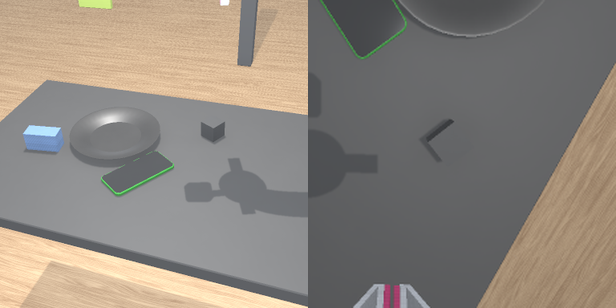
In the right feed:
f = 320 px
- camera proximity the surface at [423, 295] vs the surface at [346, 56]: The surface at [346, 56].
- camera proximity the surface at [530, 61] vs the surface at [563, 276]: The surface at [530, 61].
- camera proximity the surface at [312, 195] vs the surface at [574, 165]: The surface at [312, 195].
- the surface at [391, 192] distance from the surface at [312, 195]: 4 inches.
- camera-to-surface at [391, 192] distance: 17 inches.
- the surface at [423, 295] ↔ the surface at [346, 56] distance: 14 inches.
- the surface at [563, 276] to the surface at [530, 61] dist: 47 inches.
